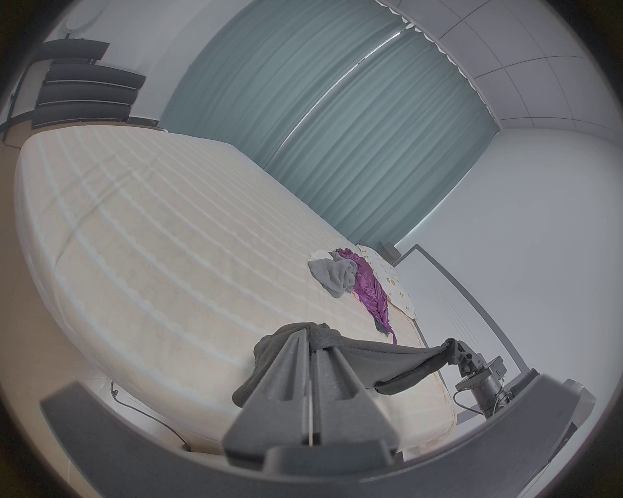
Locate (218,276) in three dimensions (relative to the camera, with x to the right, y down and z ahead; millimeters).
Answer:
(-198, 59, 329)

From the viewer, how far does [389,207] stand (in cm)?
172.5

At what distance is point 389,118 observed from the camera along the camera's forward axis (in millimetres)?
1314

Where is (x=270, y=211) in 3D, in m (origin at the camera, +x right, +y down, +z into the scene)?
(-0.190, -0.174, 0.766)

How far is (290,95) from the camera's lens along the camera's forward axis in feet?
4.178

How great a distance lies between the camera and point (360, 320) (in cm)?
61.2

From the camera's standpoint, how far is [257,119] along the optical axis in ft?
4.548

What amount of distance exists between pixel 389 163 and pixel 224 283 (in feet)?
5.953

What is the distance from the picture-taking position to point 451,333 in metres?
0.787

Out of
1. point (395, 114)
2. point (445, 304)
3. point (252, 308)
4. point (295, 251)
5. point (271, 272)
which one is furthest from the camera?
point (395, 114)

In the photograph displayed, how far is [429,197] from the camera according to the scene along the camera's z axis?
163.1 cm

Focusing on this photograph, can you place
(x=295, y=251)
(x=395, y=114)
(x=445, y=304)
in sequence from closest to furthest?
(x=295, y=251) < (x=445, y=304) < (x=395, y=114)

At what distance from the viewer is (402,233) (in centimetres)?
184.6

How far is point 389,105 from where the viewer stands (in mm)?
1252

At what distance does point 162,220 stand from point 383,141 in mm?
1848

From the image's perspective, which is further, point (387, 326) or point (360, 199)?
point (360, 199)

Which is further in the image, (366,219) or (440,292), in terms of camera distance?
(366,219)

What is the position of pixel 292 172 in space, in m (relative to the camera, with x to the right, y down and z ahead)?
(-0.192, -0.785, 1.624)

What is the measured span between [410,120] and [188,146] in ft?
6.319

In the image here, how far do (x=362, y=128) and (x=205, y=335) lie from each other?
74.08 inches

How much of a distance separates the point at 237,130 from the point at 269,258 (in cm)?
168.9

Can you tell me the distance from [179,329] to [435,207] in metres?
2.279
